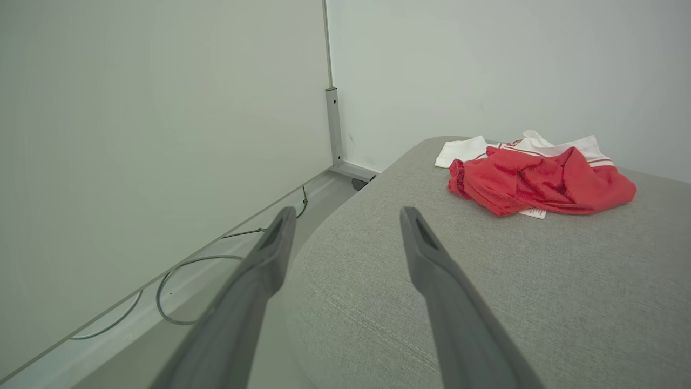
(1) distance camera the spot at pixel (288,104)
Report lengths in centimetres.
Solution: 77.1
(2) the camera and the spot at pixel (113,100) more than 24 cm apart? Return a boolean.
Solution: true
(3) Give the depth of the spot at pixel (60,42) relative to the camera. Report lengths in centimetres.
Solution: 38.5
